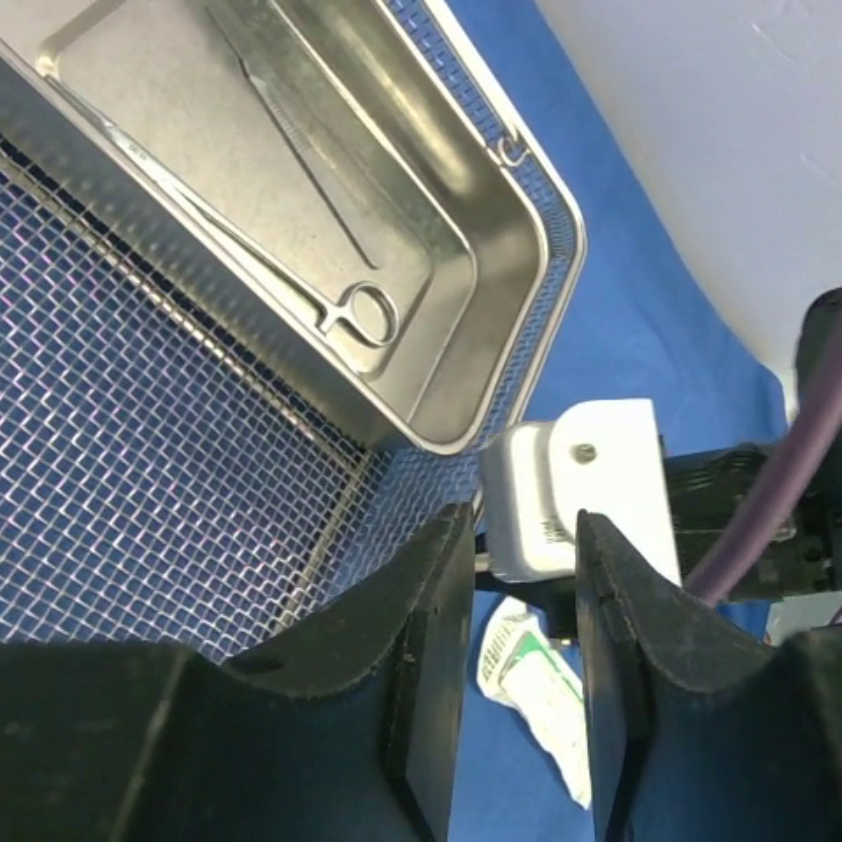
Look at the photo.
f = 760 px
sideways move needed to align with the blue cloth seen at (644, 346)?
A) left: 3.4 inches
B) right: 3.4 inches
B) right: 3.4 inches
What's the remaining forward stroke to the smaller steel tray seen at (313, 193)?
A) 8.3 inches
B) 5.0 inches
A) 8.3 inches
In which lateral direction, left or right, does the smaller steel tray sit relative to the gripper?
A) left
B) right
A) left
